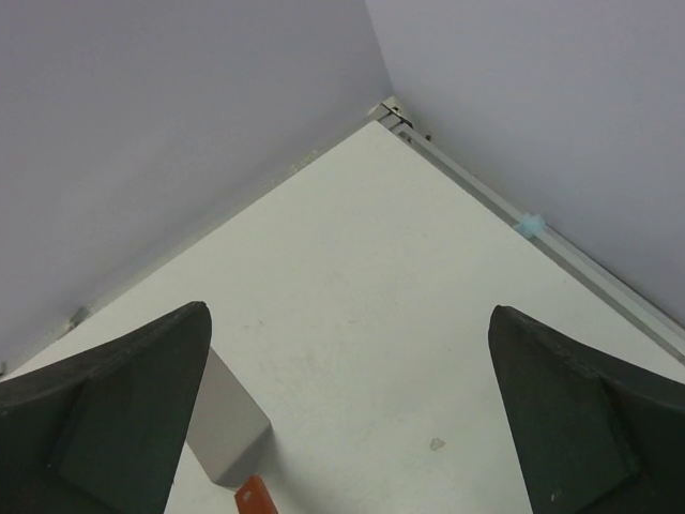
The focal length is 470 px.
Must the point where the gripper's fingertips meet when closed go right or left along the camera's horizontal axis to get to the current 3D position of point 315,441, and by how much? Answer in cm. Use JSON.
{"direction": "left", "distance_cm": 2.5}

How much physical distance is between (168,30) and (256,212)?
226 mm

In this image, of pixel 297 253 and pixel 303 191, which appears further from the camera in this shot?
pixel 303 191

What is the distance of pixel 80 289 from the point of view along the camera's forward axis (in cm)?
62.0

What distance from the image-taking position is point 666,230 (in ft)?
1.090

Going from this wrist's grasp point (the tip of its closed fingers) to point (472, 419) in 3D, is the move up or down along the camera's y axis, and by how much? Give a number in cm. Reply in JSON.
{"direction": "down", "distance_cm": 11.0}

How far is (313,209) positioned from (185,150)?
0.169 metres

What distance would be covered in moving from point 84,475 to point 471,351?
1.154 ft

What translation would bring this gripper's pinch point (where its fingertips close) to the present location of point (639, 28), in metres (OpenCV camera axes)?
(0.164, -0.146, 0.102)

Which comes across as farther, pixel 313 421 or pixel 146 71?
pixel 146 71

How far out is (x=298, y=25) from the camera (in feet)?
1.747

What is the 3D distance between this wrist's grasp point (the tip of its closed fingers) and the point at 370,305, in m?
0.312

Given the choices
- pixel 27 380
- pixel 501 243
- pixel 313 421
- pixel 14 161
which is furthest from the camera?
pixel 14 161

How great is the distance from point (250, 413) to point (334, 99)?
1.329ft

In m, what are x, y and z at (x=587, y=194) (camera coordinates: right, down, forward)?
(0.211, -0.054, 0.391)

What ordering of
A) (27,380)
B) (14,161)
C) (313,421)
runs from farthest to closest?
(14,161) → (313,421) → (27,380)

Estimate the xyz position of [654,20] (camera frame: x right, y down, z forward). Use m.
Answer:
(0.167, -0.126, 0.240)

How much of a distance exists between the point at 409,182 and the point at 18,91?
1.326 feet

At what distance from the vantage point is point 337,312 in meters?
0.469

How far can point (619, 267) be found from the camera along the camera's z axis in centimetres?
41.1

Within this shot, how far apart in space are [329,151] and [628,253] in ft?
1.280

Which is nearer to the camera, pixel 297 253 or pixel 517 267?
pixel 517 267

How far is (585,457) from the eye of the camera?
0.282ft

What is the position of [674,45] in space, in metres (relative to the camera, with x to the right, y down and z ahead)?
(0.177, -0.113, 0.239)

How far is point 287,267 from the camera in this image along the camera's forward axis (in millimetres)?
529

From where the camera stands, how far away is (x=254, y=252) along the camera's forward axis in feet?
1.846

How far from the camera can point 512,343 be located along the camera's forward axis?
0.414 feet
